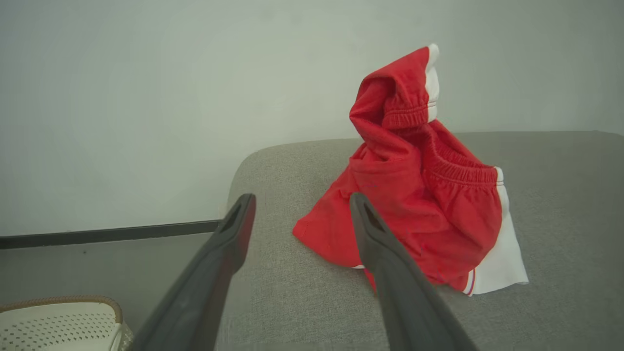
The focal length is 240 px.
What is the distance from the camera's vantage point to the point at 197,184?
25.54 inches

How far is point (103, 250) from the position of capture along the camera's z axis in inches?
26.55

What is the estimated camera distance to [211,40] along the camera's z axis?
44.1cm

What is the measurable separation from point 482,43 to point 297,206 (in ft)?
1.72

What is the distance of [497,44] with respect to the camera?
48.6 cm

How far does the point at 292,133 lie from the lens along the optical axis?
0.58 metres

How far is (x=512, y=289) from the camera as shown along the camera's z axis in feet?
0.76

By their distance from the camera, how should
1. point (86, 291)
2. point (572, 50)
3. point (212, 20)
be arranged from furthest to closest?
point (86, 291)
point (572, 50)
point (212, 20)

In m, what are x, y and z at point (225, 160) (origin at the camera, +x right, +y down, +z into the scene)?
(-0.220, -0.087, 0.612)

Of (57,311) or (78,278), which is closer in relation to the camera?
(57,311)

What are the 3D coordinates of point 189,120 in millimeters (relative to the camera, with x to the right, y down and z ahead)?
(-273, -166, 534)

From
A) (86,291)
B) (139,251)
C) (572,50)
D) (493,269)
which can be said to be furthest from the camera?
(139,251)

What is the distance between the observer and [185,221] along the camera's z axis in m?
0.73

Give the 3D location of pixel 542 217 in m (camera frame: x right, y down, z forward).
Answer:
(0.314, 0.032, 0.314)

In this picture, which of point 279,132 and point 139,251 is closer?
point 279,132

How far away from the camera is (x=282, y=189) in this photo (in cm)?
36.7

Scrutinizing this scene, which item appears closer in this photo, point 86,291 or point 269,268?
point 269,268

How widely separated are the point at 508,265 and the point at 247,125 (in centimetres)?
52.8

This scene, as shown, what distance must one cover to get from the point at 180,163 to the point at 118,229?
334mm

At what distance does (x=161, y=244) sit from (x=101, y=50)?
0.50 m

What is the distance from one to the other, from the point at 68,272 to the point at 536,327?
0.96 m

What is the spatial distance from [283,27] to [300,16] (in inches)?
1.37

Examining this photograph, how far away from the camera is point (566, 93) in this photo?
1.876 feet
